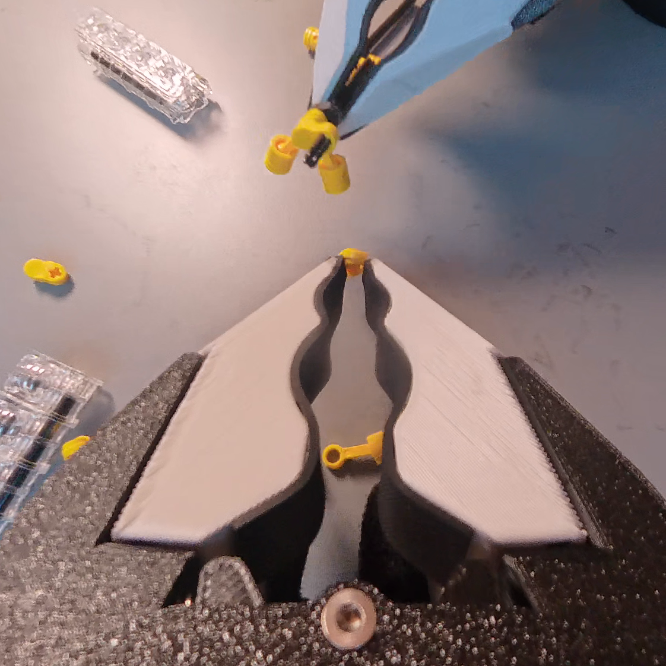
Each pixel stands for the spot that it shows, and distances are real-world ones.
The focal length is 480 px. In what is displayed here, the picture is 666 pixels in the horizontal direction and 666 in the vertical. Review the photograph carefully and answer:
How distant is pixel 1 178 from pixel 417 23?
0.625ft

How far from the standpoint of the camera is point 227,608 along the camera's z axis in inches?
2.29

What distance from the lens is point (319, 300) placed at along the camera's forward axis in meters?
0.115

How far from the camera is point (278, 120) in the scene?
0.708 ft

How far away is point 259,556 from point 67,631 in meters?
0.024

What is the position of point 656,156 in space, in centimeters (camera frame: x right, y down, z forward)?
(13.6, -7.4, 18.9)

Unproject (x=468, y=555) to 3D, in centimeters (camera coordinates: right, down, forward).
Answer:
(1.9, 3.0, 6.6)

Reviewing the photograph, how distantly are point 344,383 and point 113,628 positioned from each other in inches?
4.66

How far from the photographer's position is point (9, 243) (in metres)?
0.206

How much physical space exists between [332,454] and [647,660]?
0.116m

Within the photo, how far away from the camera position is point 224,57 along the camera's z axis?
23.2 centimetres

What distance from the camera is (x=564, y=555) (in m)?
0.062

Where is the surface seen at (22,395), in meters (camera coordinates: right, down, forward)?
(-0.099, 0.019, 0.161)

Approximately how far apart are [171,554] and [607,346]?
0.157 m

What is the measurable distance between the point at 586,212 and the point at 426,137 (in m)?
0.074

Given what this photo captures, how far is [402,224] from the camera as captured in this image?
0.191 metres

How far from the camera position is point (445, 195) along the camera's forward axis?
0.635ft

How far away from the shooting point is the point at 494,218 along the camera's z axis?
7.37 inches
